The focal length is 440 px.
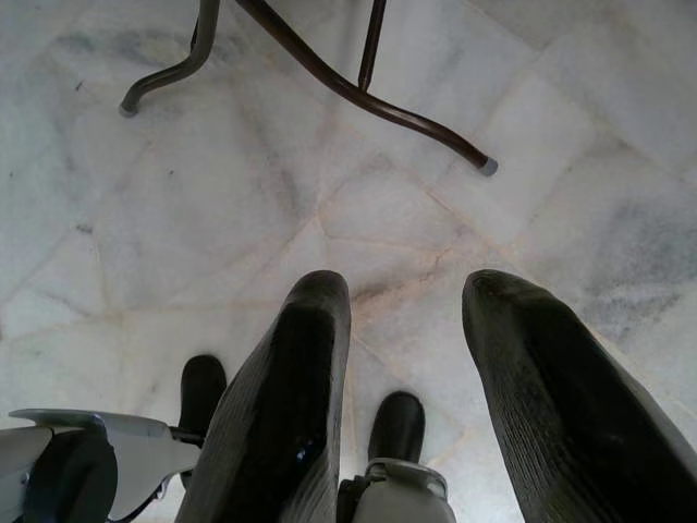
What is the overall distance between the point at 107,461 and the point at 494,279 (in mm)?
373

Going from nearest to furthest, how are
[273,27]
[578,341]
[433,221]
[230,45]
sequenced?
[578,341], [273,27], [433,221], [230,45]

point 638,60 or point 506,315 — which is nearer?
point 506,315

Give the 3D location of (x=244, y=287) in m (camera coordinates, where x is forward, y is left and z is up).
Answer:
(0.698, 0.166, -0.049)

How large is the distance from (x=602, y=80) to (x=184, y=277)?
746 mm

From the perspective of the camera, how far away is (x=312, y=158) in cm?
72.7

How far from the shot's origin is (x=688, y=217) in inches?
25.44

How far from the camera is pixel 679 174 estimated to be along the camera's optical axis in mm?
659

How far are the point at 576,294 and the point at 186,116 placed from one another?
27.81 inches

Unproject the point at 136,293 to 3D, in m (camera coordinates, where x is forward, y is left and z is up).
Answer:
(0.718, 0.349, -0.061)

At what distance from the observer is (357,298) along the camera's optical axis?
67.4 cm

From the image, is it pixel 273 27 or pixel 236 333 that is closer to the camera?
pixel 273 27

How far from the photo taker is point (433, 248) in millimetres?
675

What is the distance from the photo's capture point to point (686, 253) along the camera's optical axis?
637 mm

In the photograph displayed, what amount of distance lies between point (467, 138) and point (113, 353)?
66.8cm

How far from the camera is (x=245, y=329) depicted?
68.5 centimetres

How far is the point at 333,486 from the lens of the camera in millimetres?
70

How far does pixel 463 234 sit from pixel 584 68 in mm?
342

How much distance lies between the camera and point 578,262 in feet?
2.139

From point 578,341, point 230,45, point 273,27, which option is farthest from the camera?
point 230,45

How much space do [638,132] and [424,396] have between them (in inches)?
20.66

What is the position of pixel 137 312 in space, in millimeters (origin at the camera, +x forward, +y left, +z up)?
(712, 345, -91)
